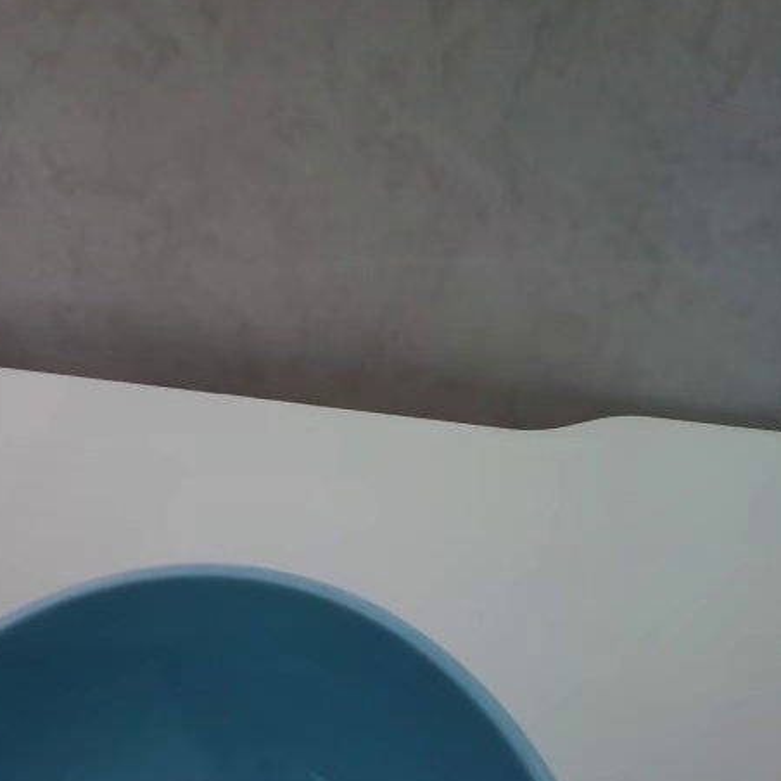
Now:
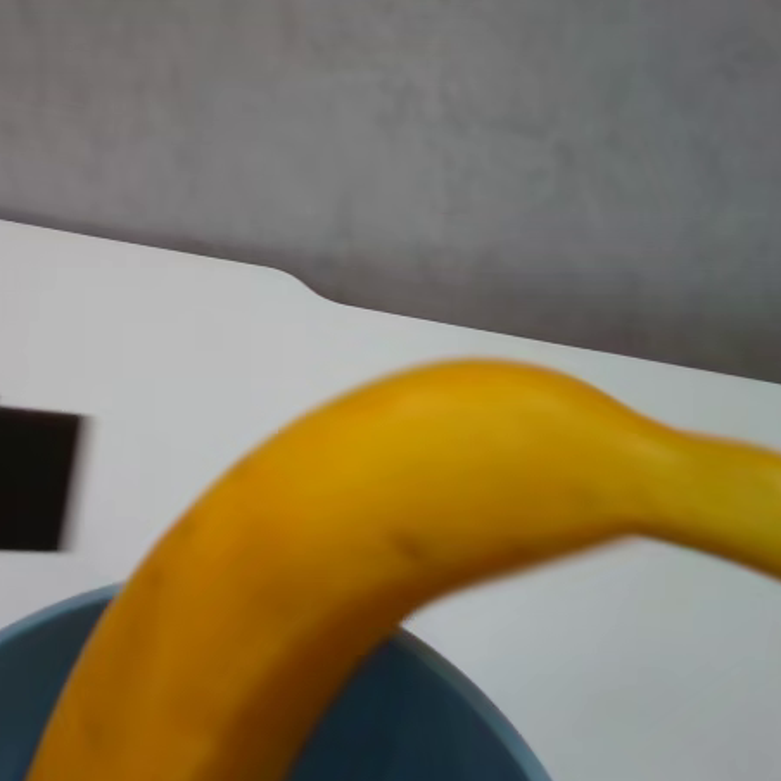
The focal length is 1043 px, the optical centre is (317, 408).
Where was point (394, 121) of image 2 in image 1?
[4, 185]
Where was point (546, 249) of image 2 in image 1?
[165, 299]
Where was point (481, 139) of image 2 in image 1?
[86, 200]
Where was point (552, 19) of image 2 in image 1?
[126, 90]
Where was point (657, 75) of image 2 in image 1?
[225, 139]
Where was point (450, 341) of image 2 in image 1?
[81, 392]
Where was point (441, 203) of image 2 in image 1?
[62, 260]
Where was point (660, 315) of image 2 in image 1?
[273, 354]
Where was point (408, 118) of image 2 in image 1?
[16, 182]
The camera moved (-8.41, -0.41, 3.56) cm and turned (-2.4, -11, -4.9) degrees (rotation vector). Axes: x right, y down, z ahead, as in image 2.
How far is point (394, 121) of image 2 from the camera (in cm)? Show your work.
In image 1: (4, 185)
Lens distortion: small
With the camera's turn undone = (4, 185) rotated by (2.4, 11, 4.9) degrees = (232, 131)
Shift in x = 232 − 394 = -162 px
Pixels from centre = 232 − 317 = -85 px
Depth = (focal length × move right − pixels from centre × move ahead) ÷ shift = (1043 × (-8.41) − (-85) × 3.56) ÷ (-162) = (-8771.63 − (-302.6)) ÷ (-162) = -8469.03 ÷ (-162) = 52.3 cm
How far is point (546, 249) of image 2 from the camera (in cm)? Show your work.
In image 1: (165, 299)
Lens distortion: small
With the camera's turn undone = (165, 299) rotated by (2.4, 11, 4.9) degrees = (378, 252)
Shift in x = 378 − 546 = -168 px
Pixels from centre = 378 − 317 = 61 px
Depth = (focal length × move right − pixels from centre × move ahead) ÷ shift = (1043 × (-8.41) − 61 × 3.56) ÷ (-168) = (-8771.63 − 217.16) ÷ (-168) = -8988.79 ÷ (-168) = 53.5 cm
